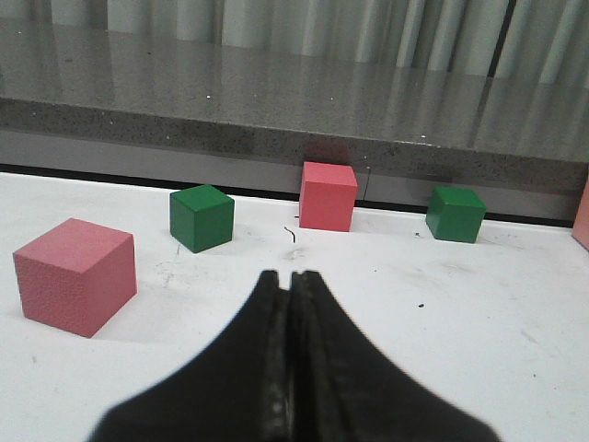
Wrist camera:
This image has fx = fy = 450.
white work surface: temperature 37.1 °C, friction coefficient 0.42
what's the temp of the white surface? 37.1 °C
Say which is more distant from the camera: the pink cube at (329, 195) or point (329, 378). pink cube at (329, 195)
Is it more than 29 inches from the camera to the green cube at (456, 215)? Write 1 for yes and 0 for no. 0
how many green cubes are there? There are two green cubes.
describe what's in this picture Red-pink and green cubes sit spread out on a scuffed white surface, with a dark speckled surface behind them and a blurry dark gripper at the bottom.
